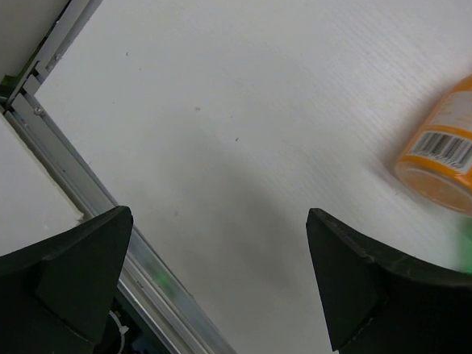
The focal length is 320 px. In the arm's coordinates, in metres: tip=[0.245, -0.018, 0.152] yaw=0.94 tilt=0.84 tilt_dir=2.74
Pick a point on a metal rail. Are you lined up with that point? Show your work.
Metal rail: at (74, 176)
Spot straight below the gripper: (262, 187)
Gap right in the image ~ -0.226 m
Gap up in the image ~ 0.004 m
Image right, in the arm's axes = (cos(yaw), sin(yaw)) = (cos(0.94), sin(0.94)) = (0.590, 0.808)
Image up, in the arm's axes = (-sin(yaw), cos(yaw)) = (-0.808, 0.590)
Move = gap right * image right + gap up * image up = -0.226 * (0.590, 0.808) + 0.004 * (-0.808, 0.590) = (-0.137, -0.180) m
Goal = tip + move = (0.245, -0.018) + (-0.137, -0.180) = (0.108, -0.198) m
Length of the move = sqrt((-0.137)**2 + (-0.180)**2) = 0.226 m
Lined up (within 0.02 m)? 0.226 >= 0.02, so no
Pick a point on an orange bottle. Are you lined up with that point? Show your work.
Orange bottle: at (453, 148)
Spot straight below the gripper: (262, 187)
Gap right in the image ~ 0.123 m
Gap up in the image ~ 0.033 m
Image right, in the arm's axes = (cos(yaw), sin(yaw)) = (cos(0.94), sin(0.94)) = (0.590, 0.808)
Image up, in the arm's axes = (-sin(yaw), cos(yaw)) = (-0.808, 0.590)
Move = gap right * image right + gap up * image up = 0.123 * (0.590, 0.808) + 0.033 * (-0.808, 0.590) = (0.046, 0.119) m
Goal = tip + move = (0.245, -0.018) + (0.046, 0.119) = (0.291, 0.101) m
Length of the move = sqrt(0.046**2 + 0.119**2) = 0.128 m
Lined up (within 0.02 m)? 0.128 >= 0.02, so no
